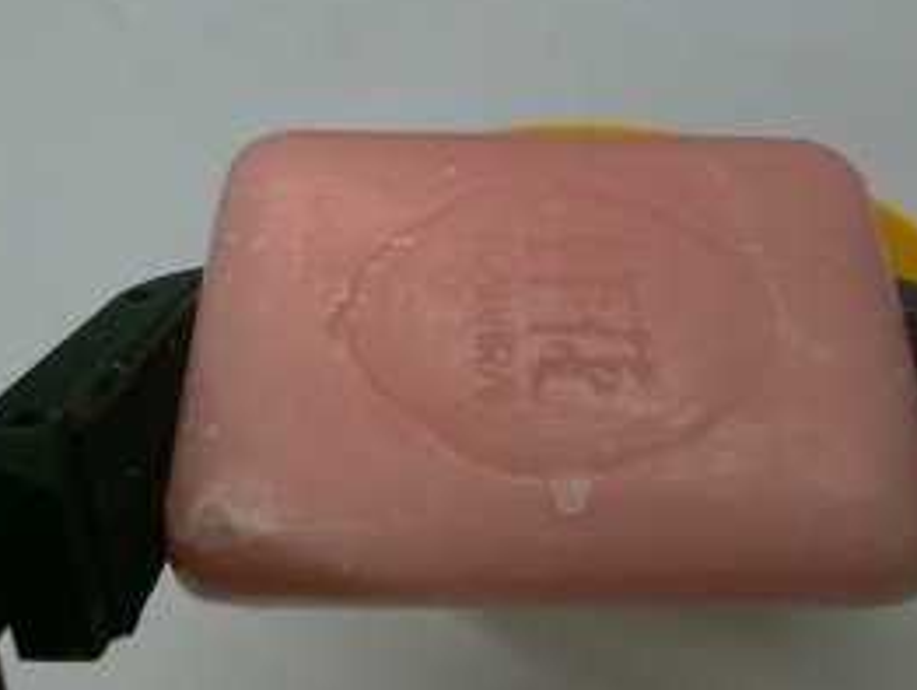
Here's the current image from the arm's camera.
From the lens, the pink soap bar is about 2.8in away.
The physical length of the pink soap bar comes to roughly 2.8in.
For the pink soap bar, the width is 1.9in.
